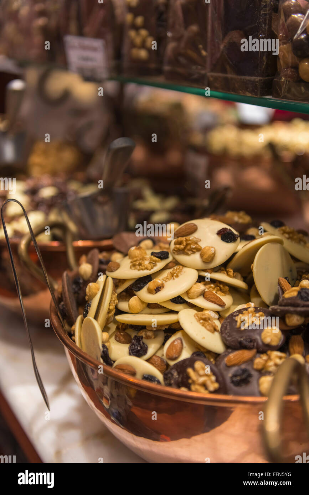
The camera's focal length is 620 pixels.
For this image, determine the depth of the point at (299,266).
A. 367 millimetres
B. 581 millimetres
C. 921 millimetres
B. 581 millimetres
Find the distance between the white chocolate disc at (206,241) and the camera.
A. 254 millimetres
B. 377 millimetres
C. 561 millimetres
C. 561 millimetres
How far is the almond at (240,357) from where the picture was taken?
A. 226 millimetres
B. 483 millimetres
B. 483 millimetres
